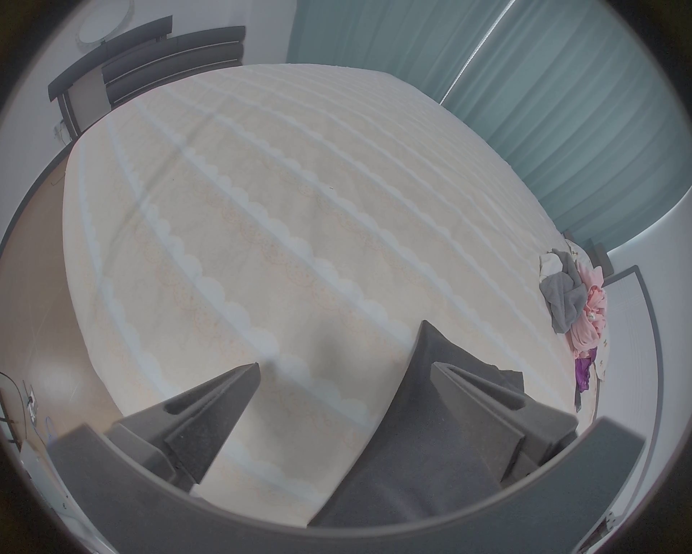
Let me know the depth of point [292, 333]. Answer in centimetres.
Answer:
13.4
How far is point [353, 160] from where the picture was taken, in centimetres?
Answer:
23.2
distance from camera to point [395, 146], in centimetres?
Answer:
29.0
Can you tell me which is farther away, point [267, 151] or point [254, 262]?
Answer:
point [267, 151]
What's the camera depth reading for point [278, 302], in centimetres?
Answer:
13.9
